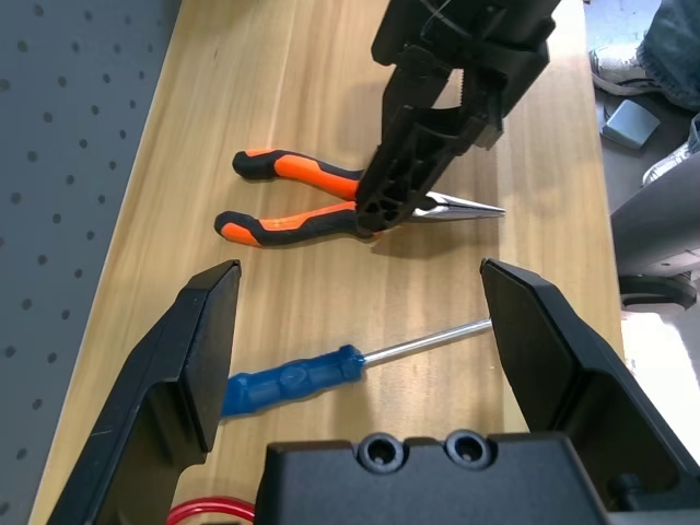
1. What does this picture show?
A robot gripper's view of a wooden work surface with hand tools on it, while another black gripper reaches in over one of them.
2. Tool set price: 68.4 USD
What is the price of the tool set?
68.4 USD
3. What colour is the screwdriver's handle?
The screwdriver's handle is blue.
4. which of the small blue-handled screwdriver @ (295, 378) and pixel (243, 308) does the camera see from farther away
Pixel (243, 308).
